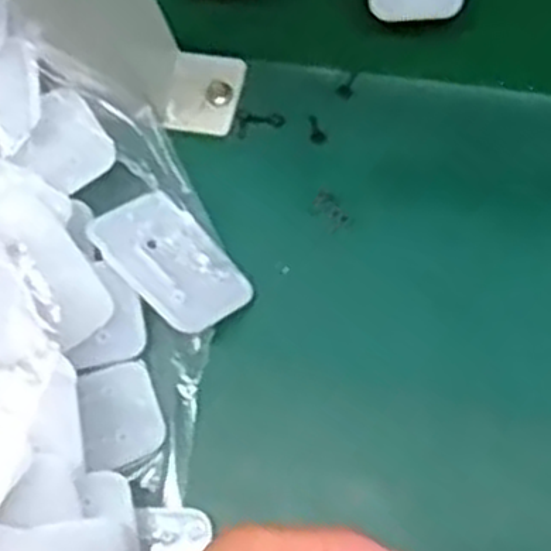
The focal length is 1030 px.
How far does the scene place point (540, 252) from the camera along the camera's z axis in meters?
0.427

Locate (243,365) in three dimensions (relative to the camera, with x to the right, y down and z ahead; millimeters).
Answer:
(-14, 38, 443)

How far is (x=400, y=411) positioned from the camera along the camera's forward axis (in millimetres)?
427

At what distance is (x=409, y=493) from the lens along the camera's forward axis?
41.4 cm

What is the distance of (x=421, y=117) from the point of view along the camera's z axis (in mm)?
462

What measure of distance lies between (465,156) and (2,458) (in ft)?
0.749

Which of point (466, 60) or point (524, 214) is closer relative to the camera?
point (524, 214)

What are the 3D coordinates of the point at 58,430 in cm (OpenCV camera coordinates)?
(-8.4, 6.0, 40.6)

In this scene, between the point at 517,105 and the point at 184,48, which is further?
the point at 184,48

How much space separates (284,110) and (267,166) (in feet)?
0.093

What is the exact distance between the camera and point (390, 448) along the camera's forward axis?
0.424m

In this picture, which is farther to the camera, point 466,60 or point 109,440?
point 466,60

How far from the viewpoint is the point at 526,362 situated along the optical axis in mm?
418

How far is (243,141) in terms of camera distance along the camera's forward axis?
0.478 meters

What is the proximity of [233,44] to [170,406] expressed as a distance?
0.176 metres

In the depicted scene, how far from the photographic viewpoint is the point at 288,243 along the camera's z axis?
17.95 inches

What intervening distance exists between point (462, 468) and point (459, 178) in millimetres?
126

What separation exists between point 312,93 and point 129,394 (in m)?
0.160

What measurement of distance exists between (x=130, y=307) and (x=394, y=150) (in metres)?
0.134

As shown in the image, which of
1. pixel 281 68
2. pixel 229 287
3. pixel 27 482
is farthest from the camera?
pixel 281 68

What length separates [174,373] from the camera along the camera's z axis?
1.455 ft

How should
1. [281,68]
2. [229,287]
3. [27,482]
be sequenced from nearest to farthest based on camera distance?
1. [27,482]
2. [229,287]
3. [281,68]

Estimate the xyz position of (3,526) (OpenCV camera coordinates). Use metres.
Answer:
(-0.103, 0.095, 0.395)
